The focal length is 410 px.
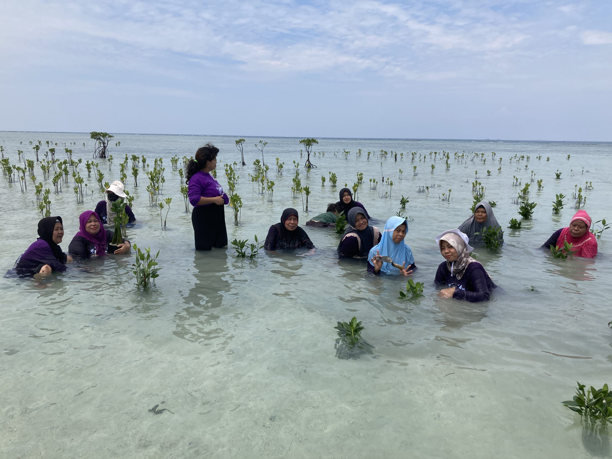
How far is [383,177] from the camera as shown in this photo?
1783cm

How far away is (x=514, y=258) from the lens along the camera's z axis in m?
6.56

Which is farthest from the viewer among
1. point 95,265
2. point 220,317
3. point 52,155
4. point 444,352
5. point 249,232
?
point 52,155

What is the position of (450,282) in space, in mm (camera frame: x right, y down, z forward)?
(1739, 634, 4883)

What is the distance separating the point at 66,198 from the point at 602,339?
12.4 meters

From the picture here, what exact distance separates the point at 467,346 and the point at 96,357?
10.4ft

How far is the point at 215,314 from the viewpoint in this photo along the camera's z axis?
4262 mm

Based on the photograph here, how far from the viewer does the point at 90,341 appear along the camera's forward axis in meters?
3.60

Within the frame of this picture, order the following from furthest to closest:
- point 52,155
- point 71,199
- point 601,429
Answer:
point 52,155
point 71,199
point 601,429

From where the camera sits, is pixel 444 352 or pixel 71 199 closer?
pixel 444 352

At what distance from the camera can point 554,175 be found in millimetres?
19984

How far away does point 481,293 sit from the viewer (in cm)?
448

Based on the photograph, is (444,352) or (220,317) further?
(220,317)

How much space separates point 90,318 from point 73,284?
1.21 m

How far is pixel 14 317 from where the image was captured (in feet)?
13.2

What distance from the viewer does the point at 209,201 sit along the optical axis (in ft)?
19.2

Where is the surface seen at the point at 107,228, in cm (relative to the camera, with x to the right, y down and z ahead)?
(-396, -3, 808)

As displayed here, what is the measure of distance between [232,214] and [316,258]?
14.7ft

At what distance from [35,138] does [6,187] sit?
64.1m

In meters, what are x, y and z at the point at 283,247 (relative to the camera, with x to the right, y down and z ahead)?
(-0.38, 0.30, 6.91)

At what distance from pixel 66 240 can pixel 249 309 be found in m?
4.75

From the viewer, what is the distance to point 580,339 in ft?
12.2

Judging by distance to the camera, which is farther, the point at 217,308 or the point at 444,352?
the point at 217,308
